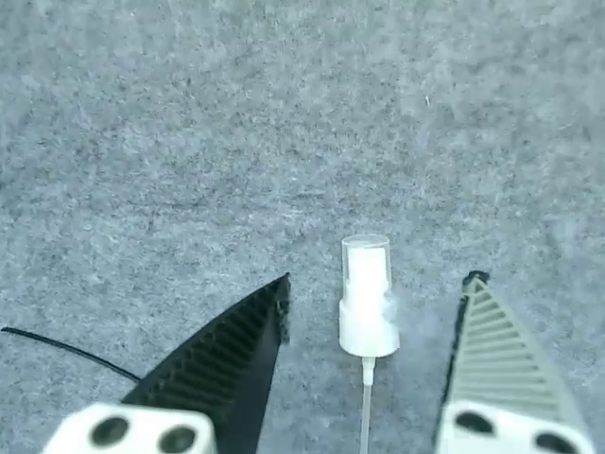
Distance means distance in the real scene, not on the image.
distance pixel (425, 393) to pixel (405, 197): 8.4cm
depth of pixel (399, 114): 15.3cm
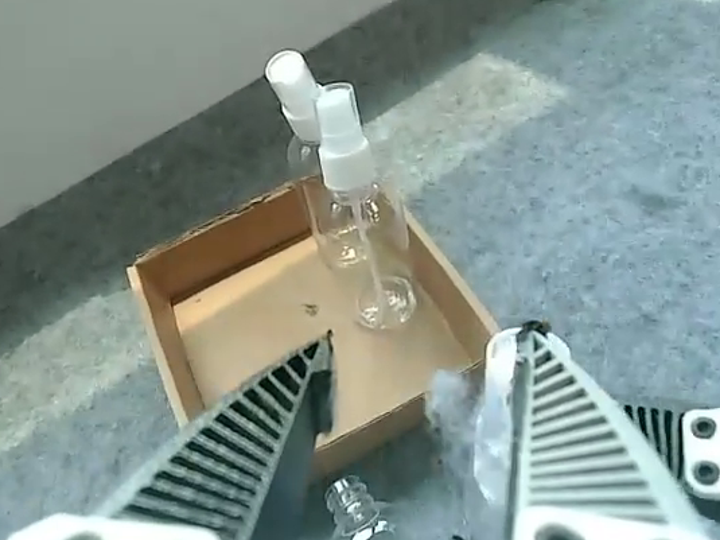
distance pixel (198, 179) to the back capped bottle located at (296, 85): 20.5cm
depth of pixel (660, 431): 15.0cm
